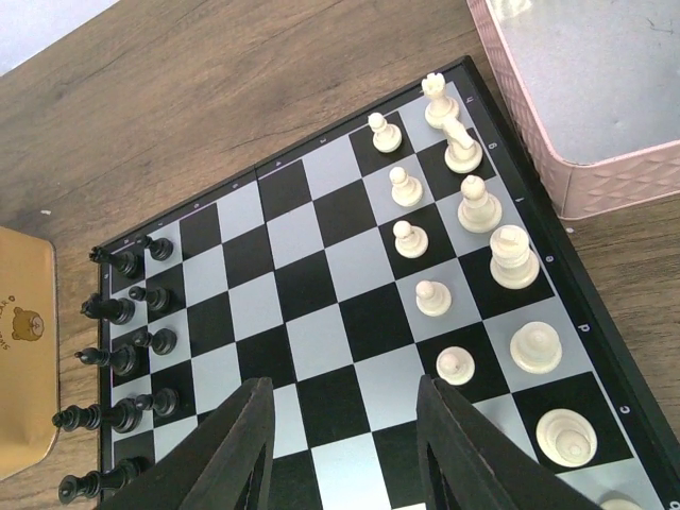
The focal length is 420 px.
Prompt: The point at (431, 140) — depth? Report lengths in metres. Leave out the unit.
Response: 0.219

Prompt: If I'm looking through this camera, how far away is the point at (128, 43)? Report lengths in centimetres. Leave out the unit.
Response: 41.1

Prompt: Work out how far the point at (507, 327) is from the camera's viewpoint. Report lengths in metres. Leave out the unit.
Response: 0.177

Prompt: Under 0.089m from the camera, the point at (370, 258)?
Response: no

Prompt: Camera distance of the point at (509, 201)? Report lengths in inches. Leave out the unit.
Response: 7.6

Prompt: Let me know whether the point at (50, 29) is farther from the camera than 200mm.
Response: yes

